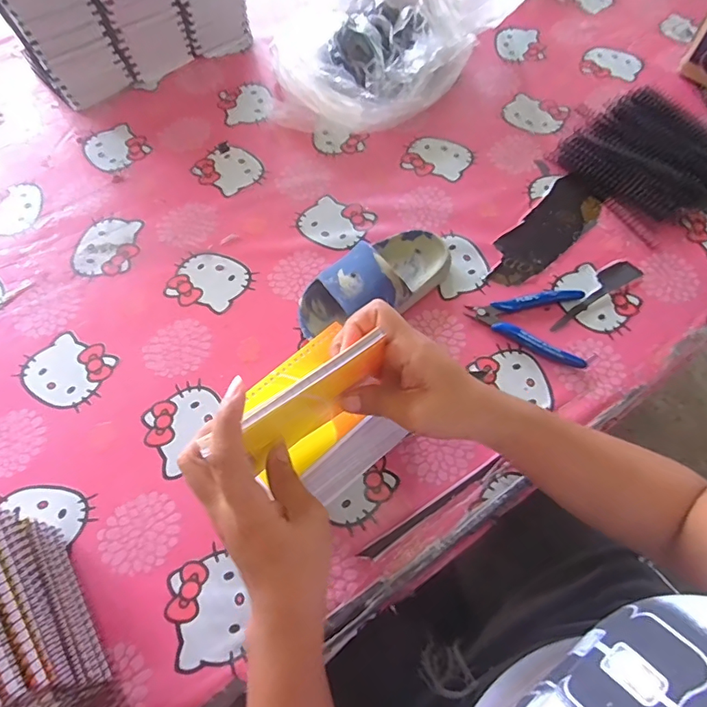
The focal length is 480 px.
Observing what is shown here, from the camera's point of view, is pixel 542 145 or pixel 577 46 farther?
pixel 577 46

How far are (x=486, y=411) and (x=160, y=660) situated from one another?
1.005ft

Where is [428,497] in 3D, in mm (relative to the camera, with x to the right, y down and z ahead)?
(65, 124, 409)

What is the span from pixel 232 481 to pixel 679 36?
0.896 metres

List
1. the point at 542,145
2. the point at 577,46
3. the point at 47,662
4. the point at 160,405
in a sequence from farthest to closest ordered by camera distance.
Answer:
the point at 577,46
the point at 542,145
the point at 160,405
the point at 47,662

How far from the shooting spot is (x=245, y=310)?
0.504m

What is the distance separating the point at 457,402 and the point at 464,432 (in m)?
0.025

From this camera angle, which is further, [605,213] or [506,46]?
[506,46]

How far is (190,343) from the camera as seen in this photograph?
19.16 inches

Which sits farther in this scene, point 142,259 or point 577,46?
point 577,46

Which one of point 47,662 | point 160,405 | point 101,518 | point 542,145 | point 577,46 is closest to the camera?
point 47,662

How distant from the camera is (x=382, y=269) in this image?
1.482 feet

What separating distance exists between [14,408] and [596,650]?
50.9 cm

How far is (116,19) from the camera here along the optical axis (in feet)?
1.988

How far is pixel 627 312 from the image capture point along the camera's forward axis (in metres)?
0.490

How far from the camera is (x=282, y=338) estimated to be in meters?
0.486

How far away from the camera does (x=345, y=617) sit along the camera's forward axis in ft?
1.230

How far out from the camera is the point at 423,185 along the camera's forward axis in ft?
1.909

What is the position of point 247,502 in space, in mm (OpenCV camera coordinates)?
(-59, 83, 267)

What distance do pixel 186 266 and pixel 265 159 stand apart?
18.2 cm

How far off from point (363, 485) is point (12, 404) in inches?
13.55

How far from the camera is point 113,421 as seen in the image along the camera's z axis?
450mm

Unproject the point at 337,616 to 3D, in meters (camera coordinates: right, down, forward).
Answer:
(-0.013, 0.208, 0.376)
